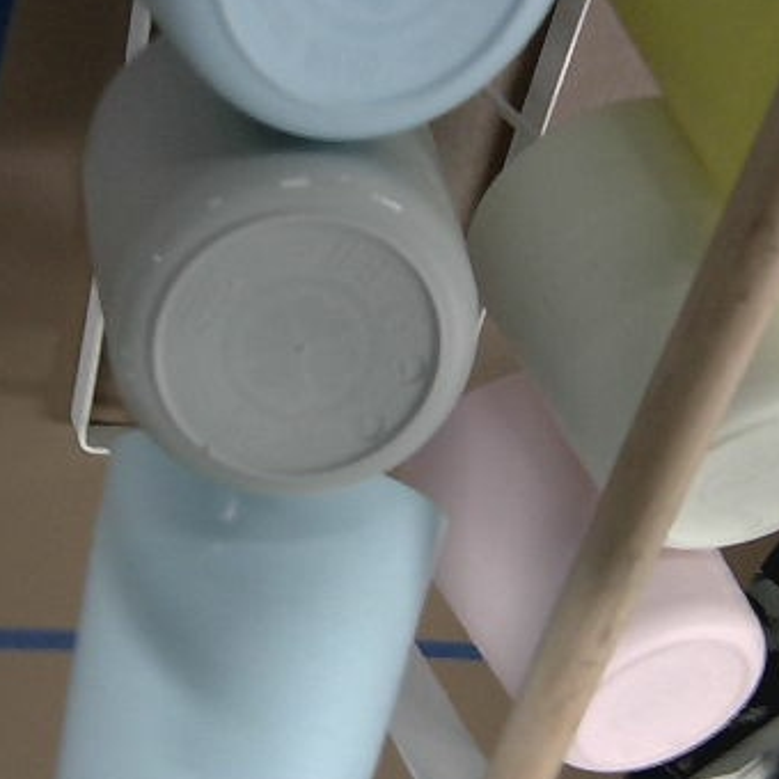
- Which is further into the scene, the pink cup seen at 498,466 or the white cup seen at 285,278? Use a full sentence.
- Measured from the camera, the farther of the pink cup seen at 498,466 and the white cup seen at 285,278 is the pink cup.
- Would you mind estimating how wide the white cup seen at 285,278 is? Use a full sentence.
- The real width of the white cup seen at 285,278 is roughly 6.3 centimeters.
